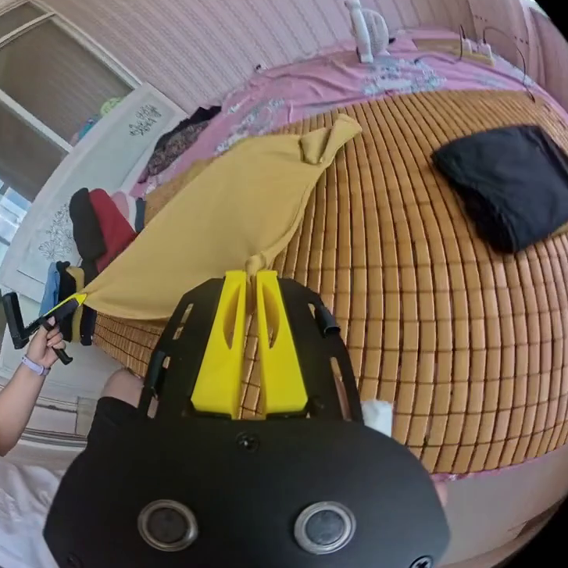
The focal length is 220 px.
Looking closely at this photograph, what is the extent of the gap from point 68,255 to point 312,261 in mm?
1444

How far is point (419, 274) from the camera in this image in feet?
1.01

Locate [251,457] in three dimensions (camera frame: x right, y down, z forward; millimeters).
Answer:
(-6, 41, 43)

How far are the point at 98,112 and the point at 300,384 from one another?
92.46 inches

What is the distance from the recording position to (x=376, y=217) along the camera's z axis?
379 millimetres

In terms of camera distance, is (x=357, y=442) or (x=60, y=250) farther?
(x=60, y=250)

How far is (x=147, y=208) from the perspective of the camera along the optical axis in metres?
0.96

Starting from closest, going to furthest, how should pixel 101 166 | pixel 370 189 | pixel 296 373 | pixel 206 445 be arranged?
pixel 206 445, pixel 296 373, pixel 370 189, pixel 101 166

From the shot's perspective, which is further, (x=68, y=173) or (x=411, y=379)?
(x=68, y=173)

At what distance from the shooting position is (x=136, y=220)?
85.2cm

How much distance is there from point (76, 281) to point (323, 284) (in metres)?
0.99

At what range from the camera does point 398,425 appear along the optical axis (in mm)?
241

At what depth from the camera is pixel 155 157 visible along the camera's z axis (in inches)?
47.32

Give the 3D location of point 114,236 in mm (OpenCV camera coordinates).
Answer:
(-733, -202, 752)

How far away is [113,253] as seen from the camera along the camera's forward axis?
2.482 ft

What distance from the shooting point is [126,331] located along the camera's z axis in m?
0.59

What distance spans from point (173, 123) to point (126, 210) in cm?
131.0

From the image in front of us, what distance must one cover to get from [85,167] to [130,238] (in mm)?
931

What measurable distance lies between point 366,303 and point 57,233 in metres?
1.60

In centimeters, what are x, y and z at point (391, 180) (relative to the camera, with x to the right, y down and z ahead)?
(22.7, -20.4, 39.5)

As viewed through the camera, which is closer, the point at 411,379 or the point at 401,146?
the point at 411,379

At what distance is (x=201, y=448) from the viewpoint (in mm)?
43

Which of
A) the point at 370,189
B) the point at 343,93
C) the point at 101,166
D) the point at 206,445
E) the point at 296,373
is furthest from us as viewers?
the point at 101,166
